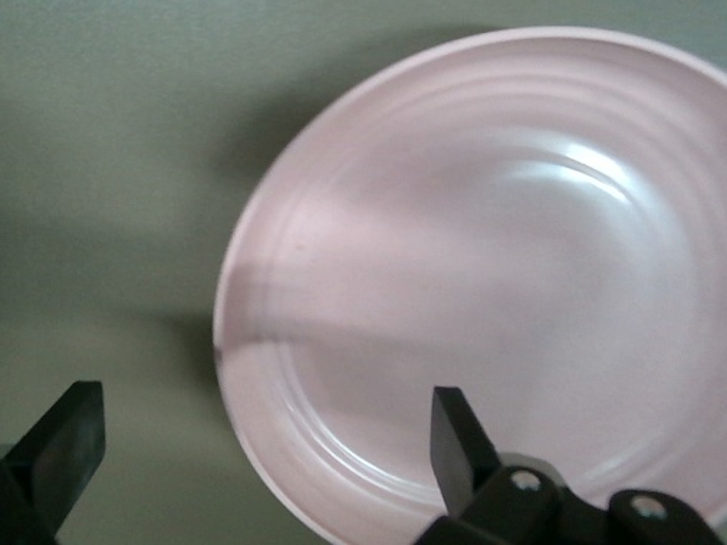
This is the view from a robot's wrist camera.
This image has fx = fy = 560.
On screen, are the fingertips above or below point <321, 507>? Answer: Above.
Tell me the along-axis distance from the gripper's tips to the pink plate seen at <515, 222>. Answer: Approximately 3 cm.
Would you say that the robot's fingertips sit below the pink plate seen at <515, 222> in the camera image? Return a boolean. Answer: True.
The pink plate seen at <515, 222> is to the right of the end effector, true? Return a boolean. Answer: true
